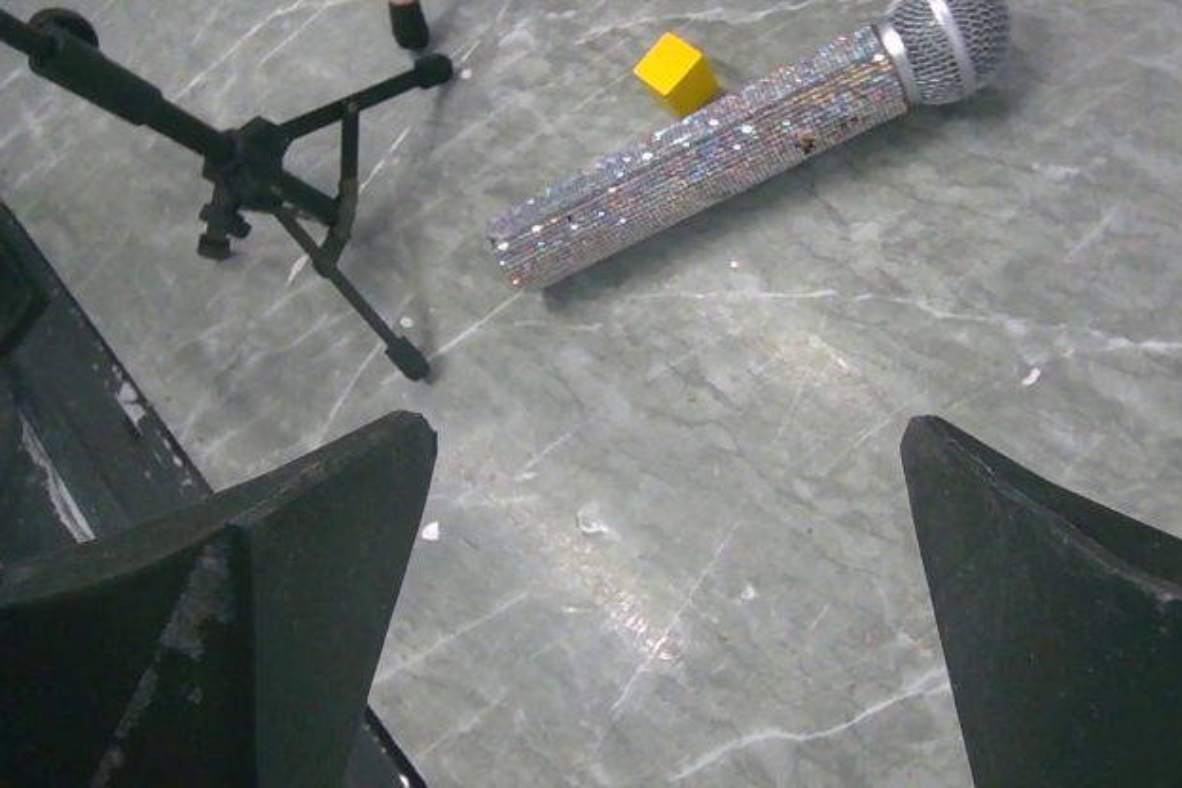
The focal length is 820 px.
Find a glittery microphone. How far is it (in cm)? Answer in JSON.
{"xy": [921, 59], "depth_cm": 31.3}
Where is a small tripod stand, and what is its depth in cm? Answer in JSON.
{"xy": [256, 186], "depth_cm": 37.1}
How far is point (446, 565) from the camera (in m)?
0.36
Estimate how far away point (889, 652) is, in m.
0.29
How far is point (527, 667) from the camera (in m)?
0.34
